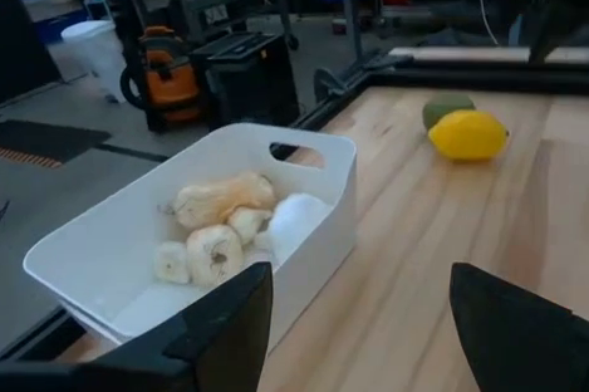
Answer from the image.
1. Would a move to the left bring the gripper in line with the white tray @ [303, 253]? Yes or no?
yes
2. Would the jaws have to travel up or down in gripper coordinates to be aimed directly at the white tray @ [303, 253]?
down
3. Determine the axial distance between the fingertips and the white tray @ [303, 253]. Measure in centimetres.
13.1 cm
